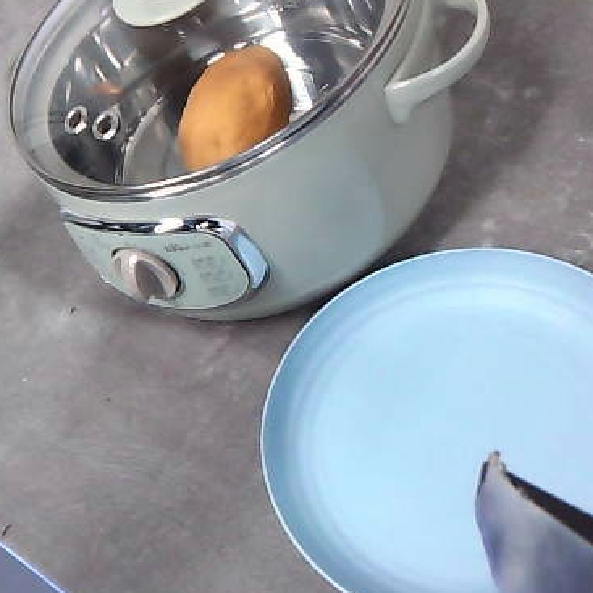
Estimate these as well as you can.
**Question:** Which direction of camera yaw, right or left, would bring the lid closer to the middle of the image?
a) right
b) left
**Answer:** b) left

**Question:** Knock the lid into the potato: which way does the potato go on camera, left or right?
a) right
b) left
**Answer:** a) right

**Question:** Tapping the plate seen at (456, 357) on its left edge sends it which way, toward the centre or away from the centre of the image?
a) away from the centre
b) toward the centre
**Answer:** a) away from the centre

